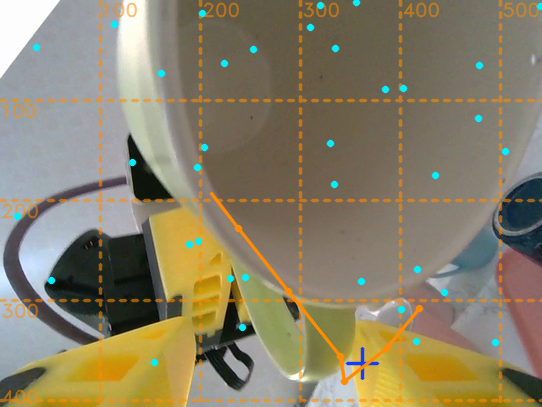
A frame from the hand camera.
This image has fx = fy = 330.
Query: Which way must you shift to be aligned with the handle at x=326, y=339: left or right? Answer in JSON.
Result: {"answer": "right"}
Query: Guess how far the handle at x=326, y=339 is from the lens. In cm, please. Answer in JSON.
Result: {"answer_cm": 7.3}
